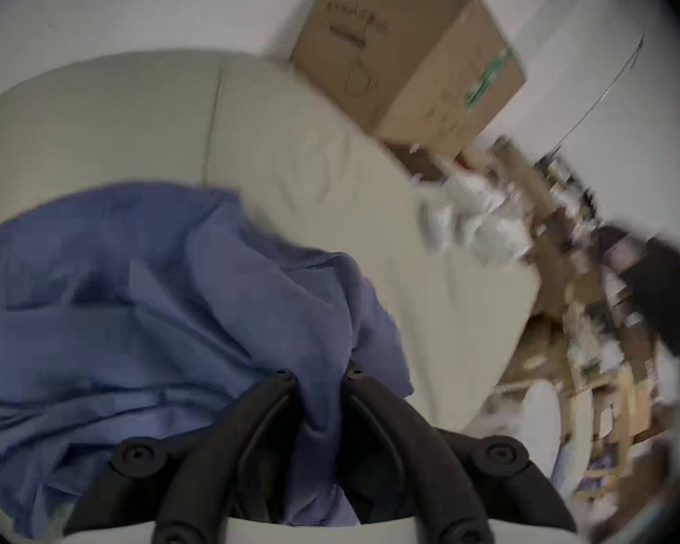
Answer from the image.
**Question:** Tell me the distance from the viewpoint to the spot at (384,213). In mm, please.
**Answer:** 373

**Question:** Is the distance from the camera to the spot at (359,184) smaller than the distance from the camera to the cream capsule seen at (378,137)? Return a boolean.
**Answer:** Cream capsule not found

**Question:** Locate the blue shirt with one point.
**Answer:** (157,320)

